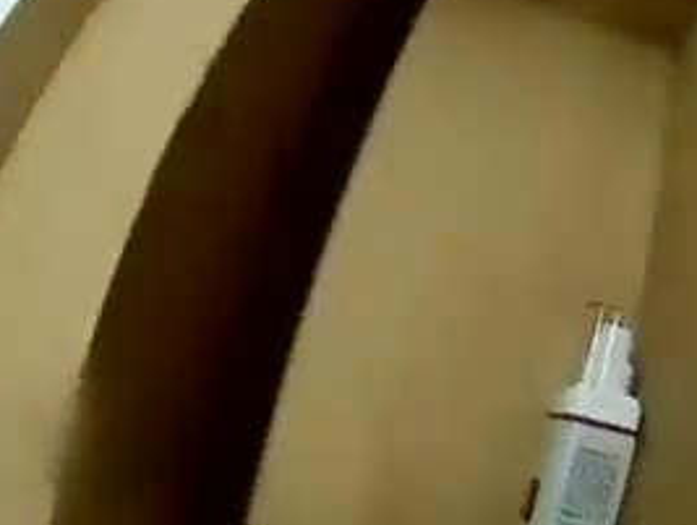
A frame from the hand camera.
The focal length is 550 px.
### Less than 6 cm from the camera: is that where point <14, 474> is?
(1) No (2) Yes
1

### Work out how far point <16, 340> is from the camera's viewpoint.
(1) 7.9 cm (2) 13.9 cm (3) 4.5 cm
2

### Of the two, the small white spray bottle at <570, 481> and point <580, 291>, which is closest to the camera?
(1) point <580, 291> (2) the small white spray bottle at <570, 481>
2

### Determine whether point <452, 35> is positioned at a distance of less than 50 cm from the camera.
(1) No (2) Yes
2

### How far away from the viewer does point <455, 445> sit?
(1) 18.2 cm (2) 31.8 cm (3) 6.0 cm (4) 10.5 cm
1

